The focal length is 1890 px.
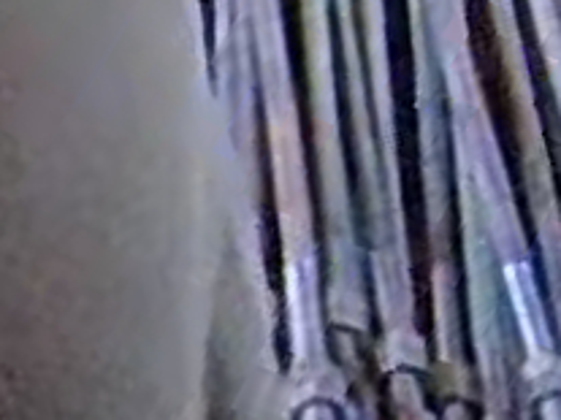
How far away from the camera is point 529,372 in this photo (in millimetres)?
682

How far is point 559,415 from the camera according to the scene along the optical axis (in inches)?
26.20

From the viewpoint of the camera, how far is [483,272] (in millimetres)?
741

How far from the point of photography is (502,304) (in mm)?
726

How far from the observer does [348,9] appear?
88.6 centimetres

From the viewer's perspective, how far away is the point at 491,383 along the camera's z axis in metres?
0.68

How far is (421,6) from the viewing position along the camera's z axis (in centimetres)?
89.3

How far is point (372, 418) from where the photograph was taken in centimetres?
64.9
